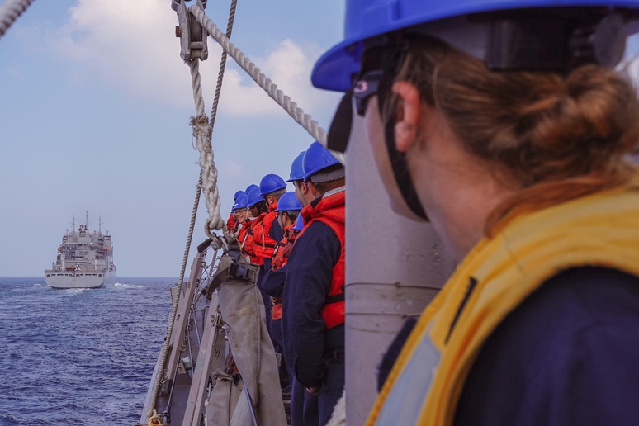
1. Going by actual dimensions, which is the bigger object here, the dark blue uniform sleeve at 308,301 or the braided rope at 205,156?
braided rope
2. is the braided rope at 205,156 thinner than 0.022 m across
(Y/N)
N
3. How far into the scene is the metal pulley block, counting from the camera in m?
3.1
